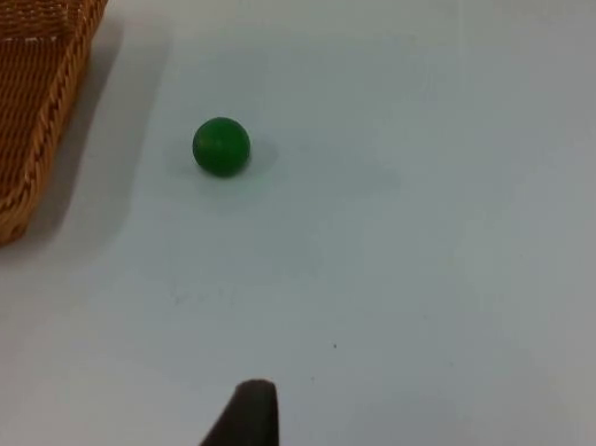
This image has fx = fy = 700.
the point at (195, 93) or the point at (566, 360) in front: the point at (566, 360)
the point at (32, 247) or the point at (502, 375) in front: the point at (502, 375)
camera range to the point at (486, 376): 16.8 inches
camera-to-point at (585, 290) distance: 18.3 inches
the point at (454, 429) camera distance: 15.9 inches
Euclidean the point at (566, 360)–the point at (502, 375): 1.6 inches
